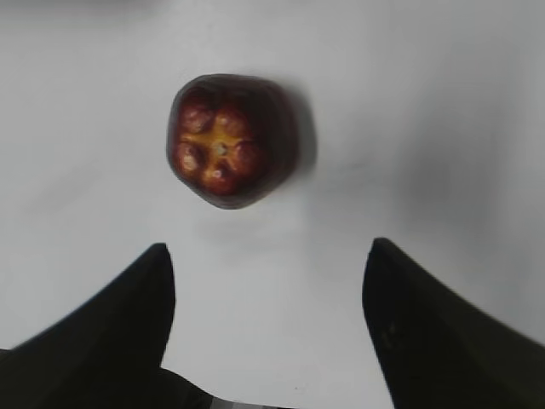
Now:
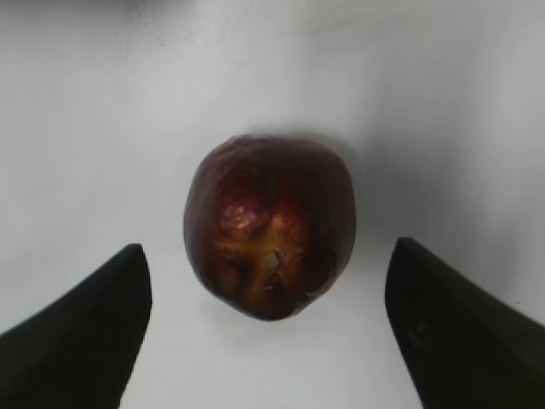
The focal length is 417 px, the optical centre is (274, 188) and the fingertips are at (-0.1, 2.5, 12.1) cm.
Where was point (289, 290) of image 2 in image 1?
[234, 171]
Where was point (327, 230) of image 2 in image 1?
[259, 129]
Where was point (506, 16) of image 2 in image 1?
out of view
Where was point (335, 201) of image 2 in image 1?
[269, 112]
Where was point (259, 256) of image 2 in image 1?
[210, 146]
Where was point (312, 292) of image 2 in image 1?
[255, 178]
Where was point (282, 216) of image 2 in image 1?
[223, 114]
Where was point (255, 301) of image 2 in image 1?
[209, 180]
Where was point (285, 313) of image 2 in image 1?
[233, 191]
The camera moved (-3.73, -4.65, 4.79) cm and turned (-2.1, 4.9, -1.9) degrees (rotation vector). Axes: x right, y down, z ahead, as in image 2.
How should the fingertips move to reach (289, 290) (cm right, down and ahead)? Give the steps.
Same point in image 1: (234, 171)
Lens distortion: small
With the camera's turn undone = (234, 171) rotated by (2.1, -4.9, 1.9) degrees = (198, 153)
Parallax in y = 153 − 290 = -137 px
Pixels from centre = 153 − 188 = -35 px
Depth = (focal length × move down − pixels from centre × move ahead) ÷ parallax = (417 × (-4.65) − (-35) × 4.79) ÷ (-137) = (-1939.05 − (-167.65)) ÷ (-137) = -1771.4 ÷ (-137) = 12.9 cm
Right of the camera = (x − centre x) × depth ÷ focal length = (289 − 274) × 12.9 ÷ 417 = 0.5 cm
Down from the camera = (y − centre y) × depth ÷ focal length = (290 − 188) × 12.9 ÷ 417 = 3.2 cm
From the fingertips = (right, down, depth) − fingertips = (0.5, 3.2, 12.9) − (-0.1, 2.5, 12.1) = (0.6, 0.7, 0.8) cm
Would closing now pinch that exact spot? yes
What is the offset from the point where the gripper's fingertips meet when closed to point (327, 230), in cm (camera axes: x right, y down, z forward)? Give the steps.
Same point in image 1: (259, 129)
Lens distortion: small
With the camera's turn undone = (259, 129) rotated by (2.1, -4.9, 1.9) degrees = (225, 112)
Parallax in y = 112 − 230 = -118 px
Pixels from centre = 112 − 188 = -76 px
Depth = (focal length × move down − pixels from centre × move ahead) ÷ parallax = (417 × (-4.65) − (-76) × 4.79) ÷ (-118) = (-1939.05 − (-364.04)) ÷ (-118) = -1575.01 ÷ (-118) = 13.3 cm
Right of the camera = (x − centre x) × depth ÷ focal length = (327 − 274) × 13.3 ÷ 417 = 1.7 cm
Down from the camera = (y − centre y) × depth ÷ focal length = (230 − 188) × 13.3 ÷ 417 = 1.3 cm
From the fingertips = (right, down, depth) − fingertips = (1.7, 1.3, 13.3) − (-0.1, 2.5, 12.1) = (1.8, -1.2, 1.2) cm
Would closing now pinch that exact spot? no
